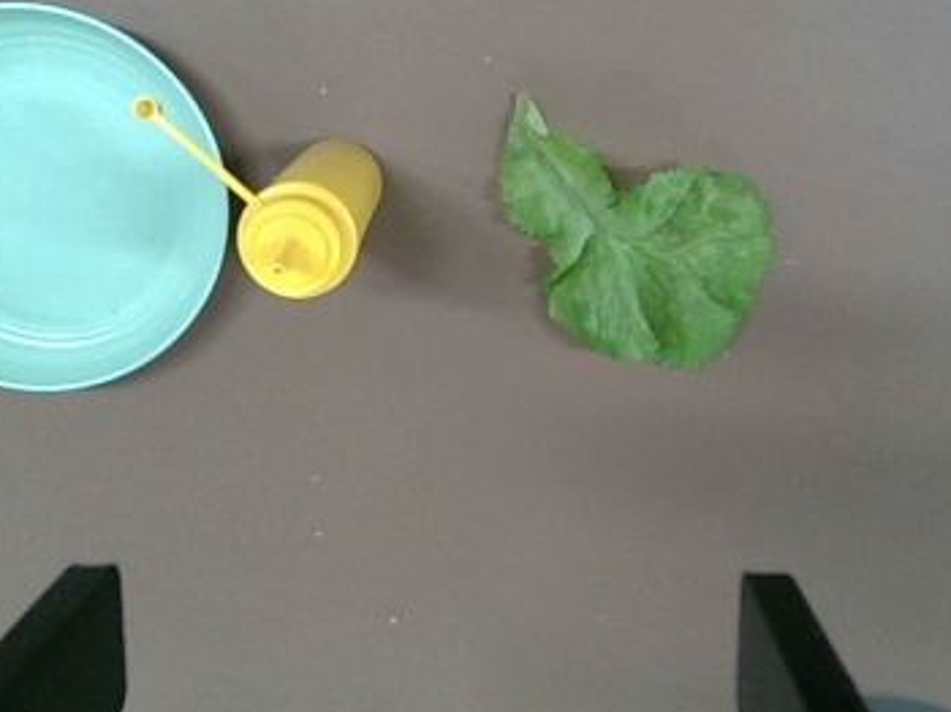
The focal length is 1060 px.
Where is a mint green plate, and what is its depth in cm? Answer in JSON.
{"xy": [23, 224], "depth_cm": 54.7}
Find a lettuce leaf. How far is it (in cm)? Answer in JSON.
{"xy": [661, 262], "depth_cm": 55.7}
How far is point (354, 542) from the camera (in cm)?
59.5
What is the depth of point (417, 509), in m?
0.59
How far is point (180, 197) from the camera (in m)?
0.54
